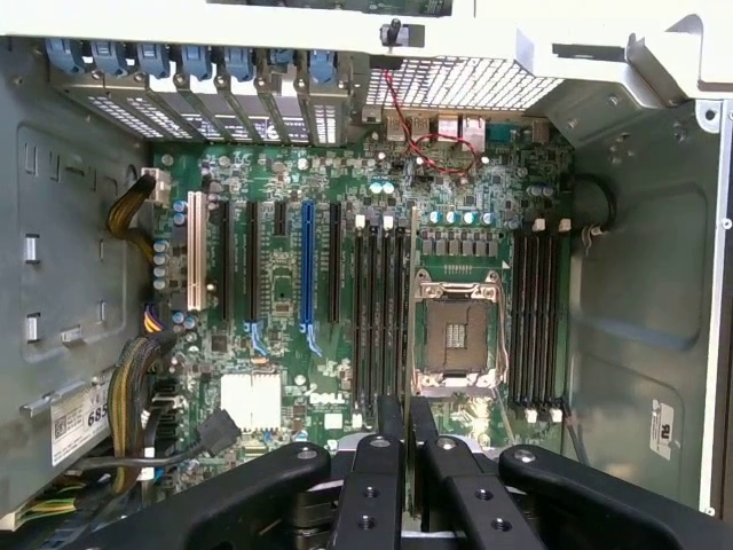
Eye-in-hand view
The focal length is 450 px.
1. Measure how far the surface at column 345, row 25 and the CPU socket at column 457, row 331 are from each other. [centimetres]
23.9 centimetres
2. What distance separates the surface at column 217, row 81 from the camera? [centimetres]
23.1 centimetres
